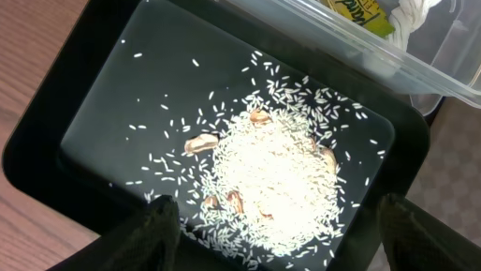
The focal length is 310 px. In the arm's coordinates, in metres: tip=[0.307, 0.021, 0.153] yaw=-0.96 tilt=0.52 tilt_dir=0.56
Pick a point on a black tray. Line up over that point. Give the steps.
Black tray: at (75, 153)
Spot straight below the gripper: (269, 156)
Offset right in the image ≈ -0.166 m
Offset up in the image ≈ 0.000 m
Image right, in the arm's axes = (cos(yaw), sin(yaw)) = (cos(-0.96), sin(-0.96)) = (0.574, -0.819)
Image up, in the arm's axes = (-sin(yaw), cos(yaw)) = (0.819, 0.574)
Move = offset right × image right + offset up × image up = -0.166 × (0.574, -0.819) + 0.000 × (0.819, 0.574) = (-0.095, 0.136) m
New position = tip + move = (0.307, 0.021) + (-0.095, 0.136) = (0.212, 0.157) m
Distance to move = √((-0.095)² + 0.136²) = 0.166 m
Already lined up (within 0.02 m)? 0.166 ≥ 0.02, so no
